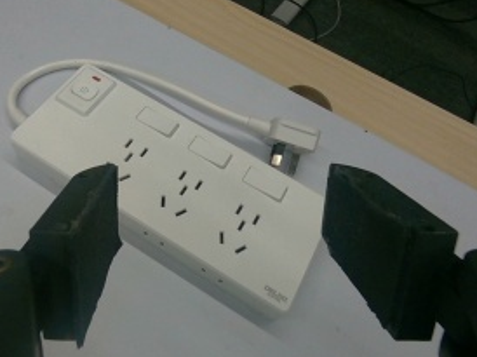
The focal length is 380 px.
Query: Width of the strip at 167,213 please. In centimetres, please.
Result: 9.5 cm
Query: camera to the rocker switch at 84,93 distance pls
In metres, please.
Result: 0.276 m
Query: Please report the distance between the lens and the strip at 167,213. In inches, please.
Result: 9.5 in
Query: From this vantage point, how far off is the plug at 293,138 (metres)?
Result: 0.270 m
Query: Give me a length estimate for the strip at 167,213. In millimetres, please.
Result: 210 mm
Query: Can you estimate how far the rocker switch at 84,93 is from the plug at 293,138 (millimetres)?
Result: 155 mm
